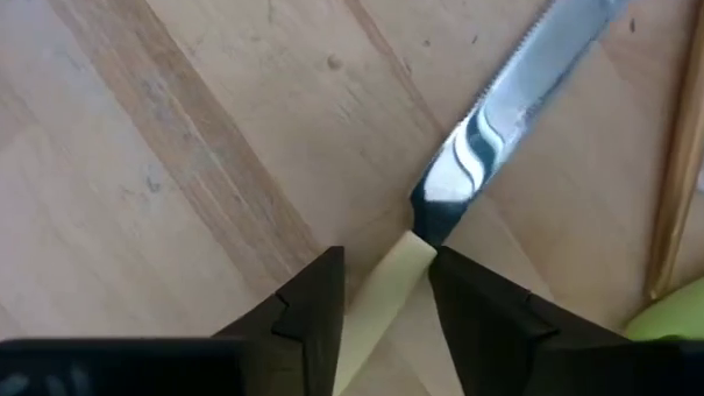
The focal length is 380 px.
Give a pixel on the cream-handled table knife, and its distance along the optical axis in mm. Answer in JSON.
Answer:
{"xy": [477, 160], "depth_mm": 92}

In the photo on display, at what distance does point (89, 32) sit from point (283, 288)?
0.253ft

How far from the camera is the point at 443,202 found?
9.4cm

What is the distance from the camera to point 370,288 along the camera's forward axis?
0.10 m

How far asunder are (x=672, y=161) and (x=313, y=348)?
97mm

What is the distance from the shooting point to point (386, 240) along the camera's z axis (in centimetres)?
9.7

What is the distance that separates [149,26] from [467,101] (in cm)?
7.9

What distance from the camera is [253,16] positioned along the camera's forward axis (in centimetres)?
8.8

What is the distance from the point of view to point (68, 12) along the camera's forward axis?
0.09 m

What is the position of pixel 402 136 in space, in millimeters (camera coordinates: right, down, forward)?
(12, -15, 93)

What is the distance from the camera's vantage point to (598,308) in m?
0.10

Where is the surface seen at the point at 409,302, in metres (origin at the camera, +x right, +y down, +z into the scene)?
(0.015, 0.028, 0.100)

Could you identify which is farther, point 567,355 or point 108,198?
point 108,198

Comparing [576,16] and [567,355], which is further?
[576,16]

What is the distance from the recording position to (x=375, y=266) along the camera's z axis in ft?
0.32

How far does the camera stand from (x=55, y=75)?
3.56 inches

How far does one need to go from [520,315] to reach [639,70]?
2.77 inches
